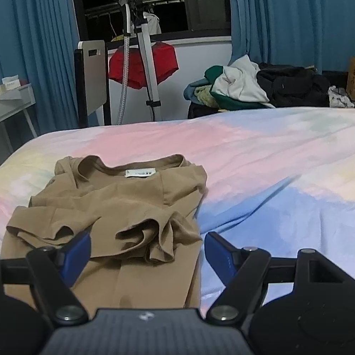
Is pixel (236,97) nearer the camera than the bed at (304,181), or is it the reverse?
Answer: the bed at (304,181)
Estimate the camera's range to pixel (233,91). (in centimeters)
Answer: 121.2cm
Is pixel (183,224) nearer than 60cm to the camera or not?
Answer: yes
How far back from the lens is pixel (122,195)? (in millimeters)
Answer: 365mm
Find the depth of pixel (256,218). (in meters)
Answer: 0.346m
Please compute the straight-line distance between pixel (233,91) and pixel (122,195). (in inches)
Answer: 40.1in
